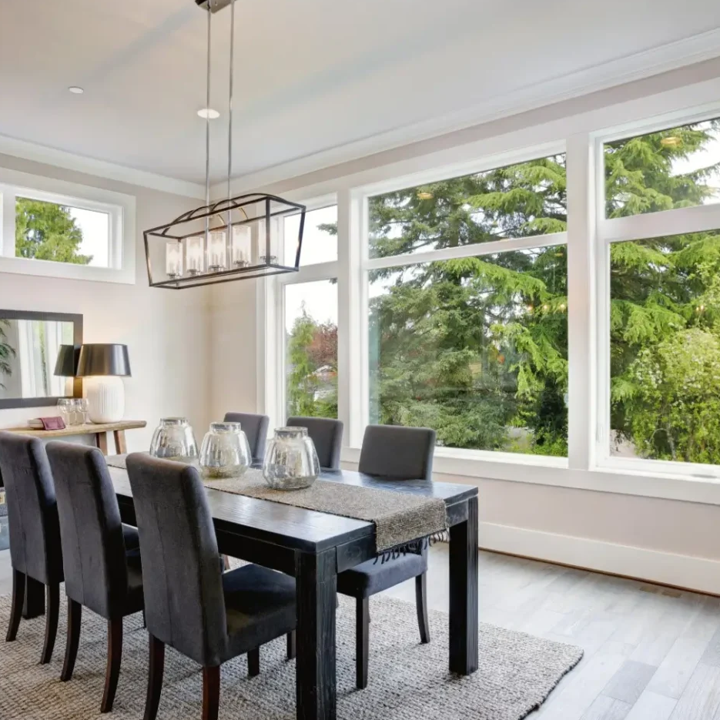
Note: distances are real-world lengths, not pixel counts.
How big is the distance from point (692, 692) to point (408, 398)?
8.89 ft

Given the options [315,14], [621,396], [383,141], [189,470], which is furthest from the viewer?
[383,141]

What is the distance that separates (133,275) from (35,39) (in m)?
2.32

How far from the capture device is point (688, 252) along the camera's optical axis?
3.41 meters

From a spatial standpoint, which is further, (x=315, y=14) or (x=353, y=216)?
(x=353, y=216)

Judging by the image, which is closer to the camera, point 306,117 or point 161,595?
point 161,595

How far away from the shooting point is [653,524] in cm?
341

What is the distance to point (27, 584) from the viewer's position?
9.68ft

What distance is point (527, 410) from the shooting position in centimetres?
404

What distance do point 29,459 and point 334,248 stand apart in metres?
3.12

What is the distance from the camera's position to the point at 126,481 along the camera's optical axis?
2686mm

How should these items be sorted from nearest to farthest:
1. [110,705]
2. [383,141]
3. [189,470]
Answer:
[189,470], [110,705], [383,141]

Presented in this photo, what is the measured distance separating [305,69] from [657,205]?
217 cm

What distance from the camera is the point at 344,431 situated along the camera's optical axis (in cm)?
492

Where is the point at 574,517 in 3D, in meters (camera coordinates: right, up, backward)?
(1.31, -0.96, -3.70)

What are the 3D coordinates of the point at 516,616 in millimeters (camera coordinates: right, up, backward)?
(769, -1261, -2987)

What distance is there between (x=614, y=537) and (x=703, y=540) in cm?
46

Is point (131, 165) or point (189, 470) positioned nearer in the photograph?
point (189, 470)

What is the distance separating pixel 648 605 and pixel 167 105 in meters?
4.05

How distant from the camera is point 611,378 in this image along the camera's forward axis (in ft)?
12.1

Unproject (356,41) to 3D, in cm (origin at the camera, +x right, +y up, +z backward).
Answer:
(-2, 166, -318)

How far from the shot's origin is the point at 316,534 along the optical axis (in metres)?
1.81

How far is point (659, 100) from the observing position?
11.2 ft
